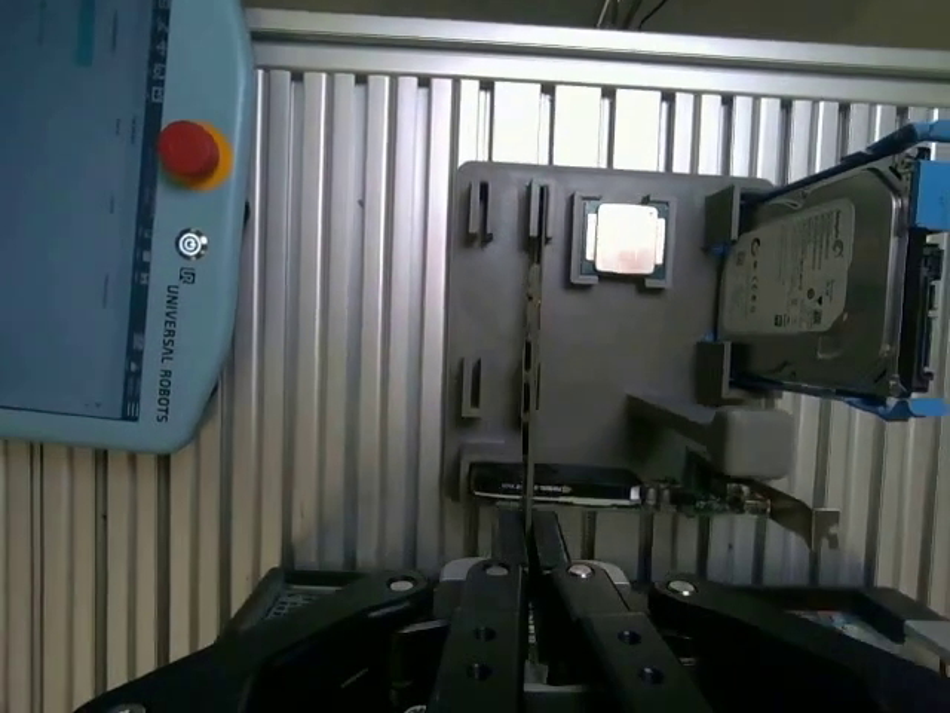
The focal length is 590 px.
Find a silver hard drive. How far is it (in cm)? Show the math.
Pixel: (809, 290)
Opposite edges: (822, 393), (835, 176)
Apparent span = sqrt((835 - 822)**2 + (393 - 176)**2) = 217 px
Actual span ~ 10.1 cm
Distance = focal length * actual span / apparent span = 590 * 10.1 / 217 = 27.5 cm
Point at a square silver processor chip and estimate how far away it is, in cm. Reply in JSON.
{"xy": [624, 239], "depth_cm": 36.1}
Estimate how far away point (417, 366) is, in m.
0.380
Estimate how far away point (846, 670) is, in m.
0.078
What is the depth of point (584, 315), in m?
0.376
